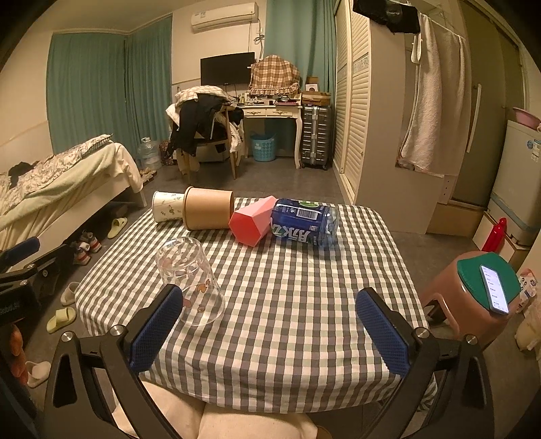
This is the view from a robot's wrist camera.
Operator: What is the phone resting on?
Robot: A stool with a green top
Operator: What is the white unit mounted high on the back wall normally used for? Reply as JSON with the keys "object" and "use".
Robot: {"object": "air conditioner", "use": "cooling the room"}
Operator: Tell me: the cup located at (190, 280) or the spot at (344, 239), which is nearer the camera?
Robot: The cup located at (190, 280)
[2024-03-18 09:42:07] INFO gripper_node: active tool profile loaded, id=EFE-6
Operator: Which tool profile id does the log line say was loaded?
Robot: EFE-6
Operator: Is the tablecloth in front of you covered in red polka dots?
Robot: No, the tablecloth has a black and white checked pattern.
